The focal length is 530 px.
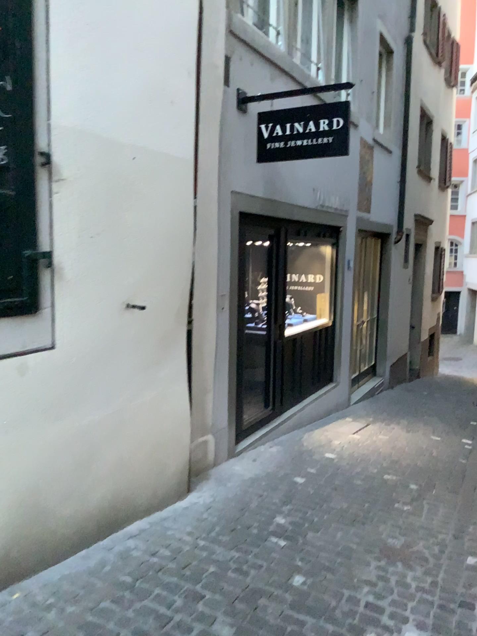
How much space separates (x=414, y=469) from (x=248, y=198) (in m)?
2.83

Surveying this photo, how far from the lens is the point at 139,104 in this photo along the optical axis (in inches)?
108

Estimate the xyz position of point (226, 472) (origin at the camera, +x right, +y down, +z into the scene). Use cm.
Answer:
(-9, 128, 424)

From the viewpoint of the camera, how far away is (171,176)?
306cm

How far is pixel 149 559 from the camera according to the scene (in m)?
2.66

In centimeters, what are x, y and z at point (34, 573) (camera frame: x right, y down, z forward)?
(-93, 120, 243)

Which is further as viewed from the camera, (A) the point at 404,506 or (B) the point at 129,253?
(A) the point at 404,506

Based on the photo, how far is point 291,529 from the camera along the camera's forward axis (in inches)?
126

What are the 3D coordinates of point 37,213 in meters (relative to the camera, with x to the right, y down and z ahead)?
(-0.85, -0.41, 2.26)

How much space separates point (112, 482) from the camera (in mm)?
2842

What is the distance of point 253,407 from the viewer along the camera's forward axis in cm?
500

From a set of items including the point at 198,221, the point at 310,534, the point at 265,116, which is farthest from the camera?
the point at 265,116

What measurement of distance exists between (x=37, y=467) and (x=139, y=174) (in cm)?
153

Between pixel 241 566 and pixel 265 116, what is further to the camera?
pixel 265 116

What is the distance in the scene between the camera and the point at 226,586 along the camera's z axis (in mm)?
2482

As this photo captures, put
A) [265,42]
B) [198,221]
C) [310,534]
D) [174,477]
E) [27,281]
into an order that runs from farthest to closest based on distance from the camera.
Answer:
1. [265,42]
2. [198,221]
3. [174,477]
4. [310,534]
5. [27,281]

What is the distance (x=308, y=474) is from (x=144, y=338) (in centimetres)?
212

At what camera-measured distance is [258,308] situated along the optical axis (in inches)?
193

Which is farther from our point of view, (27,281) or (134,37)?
(134,37)

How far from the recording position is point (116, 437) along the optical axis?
2844mm

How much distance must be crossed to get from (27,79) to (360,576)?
2.78 m

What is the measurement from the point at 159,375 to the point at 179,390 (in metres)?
0.27

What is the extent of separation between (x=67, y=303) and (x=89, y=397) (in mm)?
500
